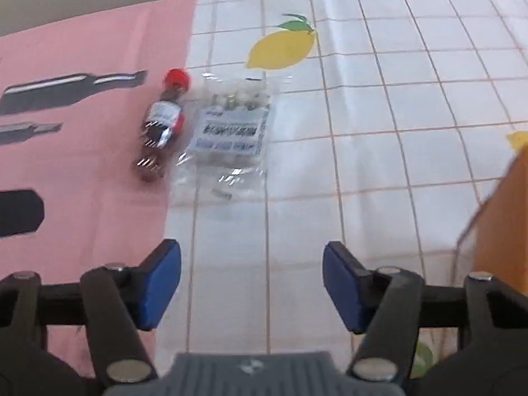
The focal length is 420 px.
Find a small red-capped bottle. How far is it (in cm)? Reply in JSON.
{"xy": [164, 120], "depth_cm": 30.2}
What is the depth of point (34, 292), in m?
0.08
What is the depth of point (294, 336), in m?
0.23
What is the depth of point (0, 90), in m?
0.40
